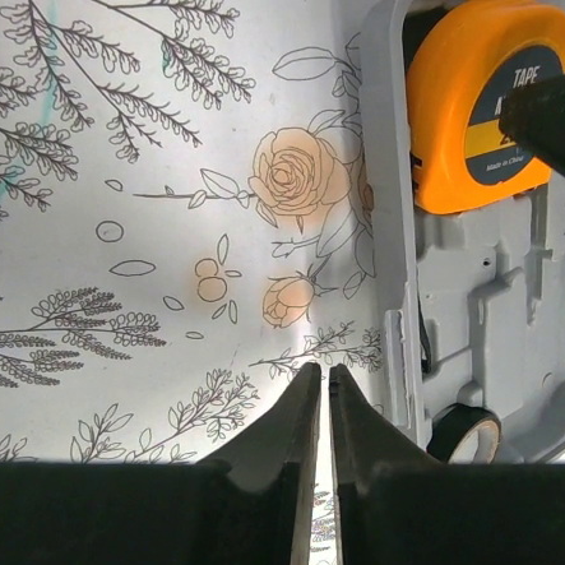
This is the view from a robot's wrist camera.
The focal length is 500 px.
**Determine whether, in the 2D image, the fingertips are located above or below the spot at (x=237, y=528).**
The fingertips appear above the spot at (x=237, y=528) in the 2D image.

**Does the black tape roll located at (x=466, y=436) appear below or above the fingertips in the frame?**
In the frame, the black tape roll located at (x=466, y=436) is below the fingertips.

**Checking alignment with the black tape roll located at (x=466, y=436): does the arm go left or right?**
I'd say right.

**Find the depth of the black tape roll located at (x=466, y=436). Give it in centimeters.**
About 19.6 cm from the camera.

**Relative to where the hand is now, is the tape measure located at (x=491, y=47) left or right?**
Right, as far as I can tell.

